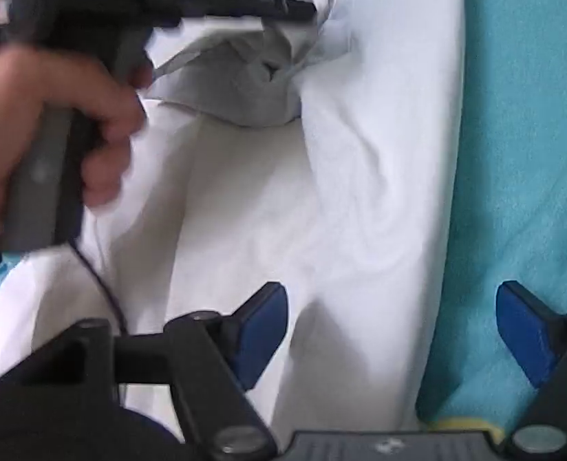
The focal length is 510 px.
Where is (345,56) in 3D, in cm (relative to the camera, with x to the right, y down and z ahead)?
(3.2, -9.4, 26.6)

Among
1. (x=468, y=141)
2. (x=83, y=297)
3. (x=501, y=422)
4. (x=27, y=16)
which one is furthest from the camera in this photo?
(x=83, y=297)

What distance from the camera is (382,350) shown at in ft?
0.529

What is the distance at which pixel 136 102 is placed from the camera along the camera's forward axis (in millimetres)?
240

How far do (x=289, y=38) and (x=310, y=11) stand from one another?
0.026 meters

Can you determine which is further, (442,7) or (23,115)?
(442,7)

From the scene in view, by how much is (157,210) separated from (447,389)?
0.208 m

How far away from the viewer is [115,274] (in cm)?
29.6

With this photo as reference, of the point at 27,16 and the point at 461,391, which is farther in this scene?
the point at 27,16

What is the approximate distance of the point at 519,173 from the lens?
0.195 metres

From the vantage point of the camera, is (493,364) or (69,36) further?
(69,36)

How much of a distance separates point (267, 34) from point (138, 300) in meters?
0.163

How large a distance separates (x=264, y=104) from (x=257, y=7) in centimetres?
6.7

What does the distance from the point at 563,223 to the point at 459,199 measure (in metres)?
0.049

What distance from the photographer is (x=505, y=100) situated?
8.75 inches

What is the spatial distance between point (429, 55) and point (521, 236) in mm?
110

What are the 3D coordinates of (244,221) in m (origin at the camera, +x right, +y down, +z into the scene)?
(-0.019, -0.004, 0.251)

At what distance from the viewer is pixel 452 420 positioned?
14.5cm

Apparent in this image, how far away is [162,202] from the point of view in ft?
1.010

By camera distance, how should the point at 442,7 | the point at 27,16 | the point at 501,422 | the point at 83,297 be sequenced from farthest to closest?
the point at 83,297 > the point at 442,7 > the point at 27,16 > the point at 501,422

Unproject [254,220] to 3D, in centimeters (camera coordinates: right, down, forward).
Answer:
(-1.4, -0.5, 24.8)

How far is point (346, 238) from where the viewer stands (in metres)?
0.195

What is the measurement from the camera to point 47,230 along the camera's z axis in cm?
23.5
